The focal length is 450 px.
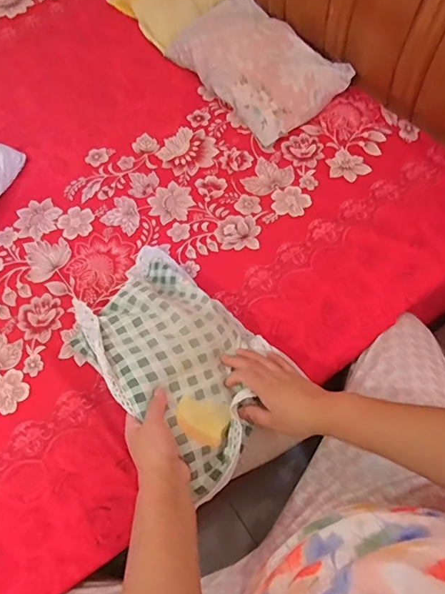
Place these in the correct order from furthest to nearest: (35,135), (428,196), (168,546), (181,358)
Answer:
(35,135) → (428,196) → (181,358) → (168,546)

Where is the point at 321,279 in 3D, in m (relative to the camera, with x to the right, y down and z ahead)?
(0.163, -0.029, 0.741)

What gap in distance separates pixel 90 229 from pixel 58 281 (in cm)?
11.8

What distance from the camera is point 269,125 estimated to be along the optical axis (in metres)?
0.869

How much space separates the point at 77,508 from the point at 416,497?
0.434m

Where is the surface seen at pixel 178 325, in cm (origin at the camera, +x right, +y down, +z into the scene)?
(-6.1, 4.0, 62.7)

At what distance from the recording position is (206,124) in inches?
36.49

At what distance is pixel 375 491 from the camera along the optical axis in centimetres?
53.9

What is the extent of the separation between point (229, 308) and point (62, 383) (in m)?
0.290

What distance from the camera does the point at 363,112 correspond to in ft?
2.979

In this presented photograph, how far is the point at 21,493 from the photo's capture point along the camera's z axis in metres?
0.631

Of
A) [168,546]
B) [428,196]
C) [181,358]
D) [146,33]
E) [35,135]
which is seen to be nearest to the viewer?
[168,546]

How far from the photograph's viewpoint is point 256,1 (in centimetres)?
99.9

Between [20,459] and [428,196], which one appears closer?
[20,459]

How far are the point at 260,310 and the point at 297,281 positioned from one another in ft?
0.264

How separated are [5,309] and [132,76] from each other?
0.594 meters

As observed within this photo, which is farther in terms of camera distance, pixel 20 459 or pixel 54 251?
pixel 54 251

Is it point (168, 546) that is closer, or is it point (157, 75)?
point (168, 546)

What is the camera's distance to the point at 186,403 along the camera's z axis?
56.6 cm

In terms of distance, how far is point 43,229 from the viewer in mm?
837

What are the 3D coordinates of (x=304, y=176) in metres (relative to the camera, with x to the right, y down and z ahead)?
(0.156, -0.228, 0.844)

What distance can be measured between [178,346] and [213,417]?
103 mm

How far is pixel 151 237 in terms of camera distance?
0.819m
